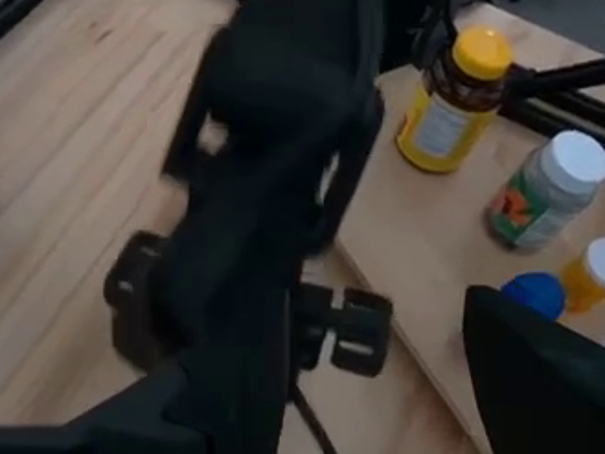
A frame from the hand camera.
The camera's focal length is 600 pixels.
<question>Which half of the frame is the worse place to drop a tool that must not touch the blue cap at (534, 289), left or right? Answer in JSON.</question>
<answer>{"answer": "right"}</answer>
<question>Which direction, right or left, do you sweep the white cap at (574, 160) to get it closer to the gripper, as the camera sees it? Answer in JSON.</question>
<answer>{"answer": "left"}</answer>
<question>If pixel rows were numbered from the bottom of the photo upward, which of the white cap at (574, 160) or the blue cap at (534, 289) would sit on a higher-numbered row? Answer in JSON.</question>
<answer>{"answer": "the white cap"}</answer>
